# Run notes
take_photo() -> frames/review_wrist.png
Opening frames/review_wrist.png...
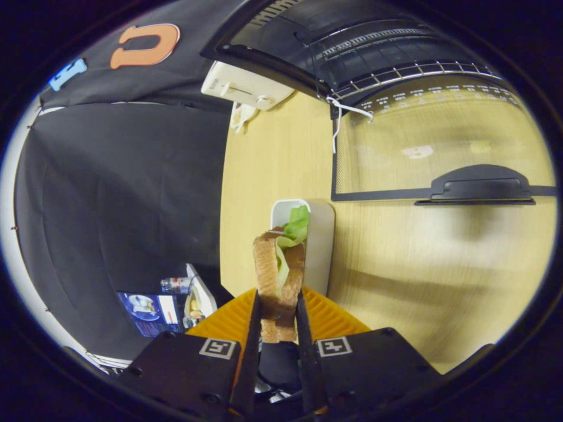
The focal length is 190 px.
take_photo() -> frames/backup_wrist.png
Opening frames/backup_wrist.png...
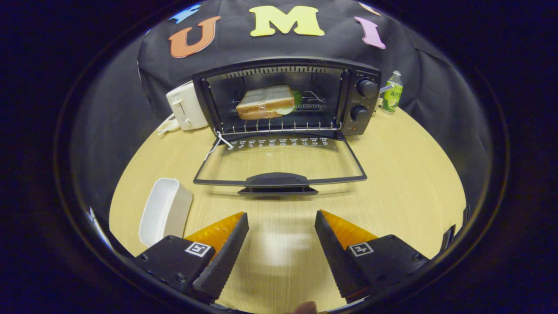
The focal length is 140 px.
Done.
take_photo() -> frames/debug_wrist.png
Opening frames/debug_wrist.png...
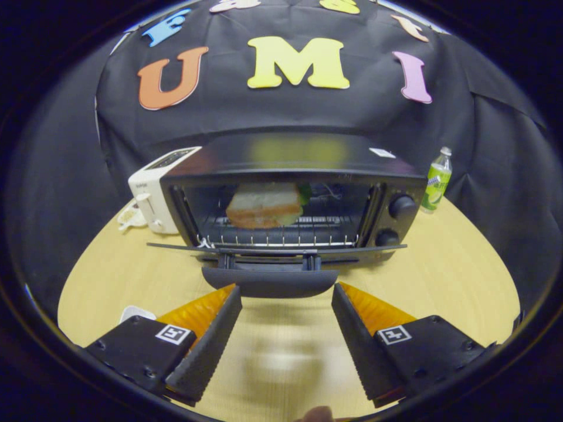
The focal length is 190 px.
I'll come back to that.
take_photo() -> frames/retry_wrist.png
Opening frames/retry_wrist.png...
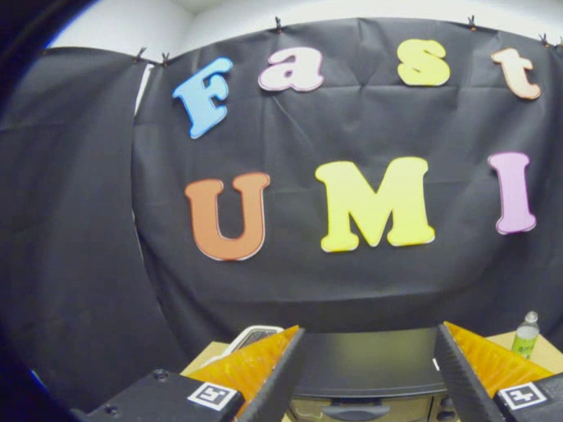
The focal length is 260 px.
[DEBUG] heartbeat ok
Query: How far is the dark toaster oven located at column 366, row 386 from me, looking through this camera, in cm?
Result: 32.0 cm
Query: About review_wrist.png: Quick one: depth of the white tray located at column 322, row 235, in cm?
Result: 20.0 cm
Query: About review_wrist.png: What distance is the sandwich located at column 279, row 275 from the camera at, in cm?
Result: 11.8 cm
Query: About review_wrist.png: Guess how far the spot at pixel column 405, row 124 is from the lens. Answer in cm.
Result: 14.3 cm
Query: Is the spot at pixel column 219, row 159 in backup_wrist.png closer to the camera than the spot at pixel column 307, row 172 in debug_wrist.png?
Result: no
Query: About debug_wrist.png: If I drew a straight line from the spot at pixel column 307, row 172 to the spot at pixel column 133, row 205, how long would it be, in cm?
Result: 51.3 cm
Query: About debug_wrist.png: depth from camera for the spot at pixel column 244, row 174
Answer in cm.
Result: 19.0 cm
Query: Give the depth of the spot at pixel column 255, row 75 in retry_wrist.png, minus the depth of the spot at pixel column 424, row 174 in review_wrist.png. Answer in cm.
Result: 76.8 cm
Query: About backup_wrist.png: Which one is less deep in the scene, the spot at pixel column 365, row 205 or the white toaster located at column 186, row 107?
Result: the spot at pixel column 365, row 205
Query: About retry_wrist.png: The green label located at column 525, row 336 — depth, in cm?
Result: 32.2 cm
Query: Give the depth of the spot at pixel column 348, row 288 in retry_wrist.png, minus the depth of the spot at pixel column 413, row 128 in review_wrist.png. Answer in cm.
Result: 59.5 cm
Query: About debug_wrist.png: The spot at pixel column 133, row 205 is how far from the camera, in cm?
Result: 42.1 cm
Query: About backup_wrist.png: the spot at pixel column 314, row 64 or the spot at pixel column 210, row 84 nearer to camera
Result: the spot at pixel column 314, row 64
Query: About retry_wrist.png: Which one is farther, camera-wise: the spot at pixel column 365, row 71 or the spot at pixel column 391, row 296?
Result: the spot at pixel column 365, row 71
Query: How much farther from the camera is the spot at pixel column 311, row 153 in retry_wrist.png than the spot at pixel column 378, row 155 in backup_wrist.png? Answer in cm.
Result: 56.7 cm
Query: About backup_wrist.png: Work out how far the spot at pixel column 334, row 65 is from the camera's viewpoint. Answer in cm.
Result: 15.9 cm
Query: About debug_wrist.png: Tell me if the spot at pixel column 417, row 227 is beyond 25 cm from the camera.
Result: yes
